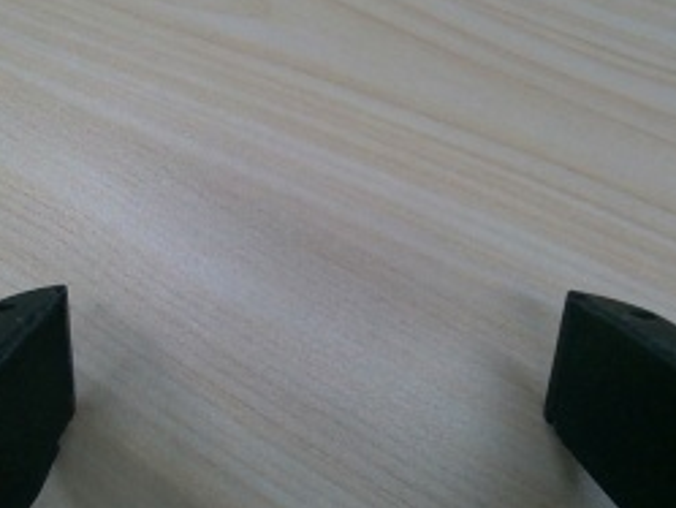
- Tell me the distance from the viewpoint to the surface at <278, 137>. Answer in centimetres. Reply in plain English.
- The camera is separated from the surface at <278, 137> by 13.4 cm.
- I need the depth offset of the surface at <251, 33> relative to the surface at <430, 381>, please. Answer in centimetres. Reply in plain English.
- The difference in camera distance, the surface at <251, 33> minus the surface at <430, 381>, is 3.9 cm.
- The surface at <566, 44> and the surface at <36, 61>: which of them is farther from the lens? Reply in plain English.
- Of the surface at <566, 44> and the surface at <36, 61>, the one with the larger depth is the surface at <566, 44>.
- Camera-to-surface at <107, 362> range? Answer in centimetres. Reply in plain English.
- The camera sees the surface at <107, 362> at a depth of 10.3 cm.
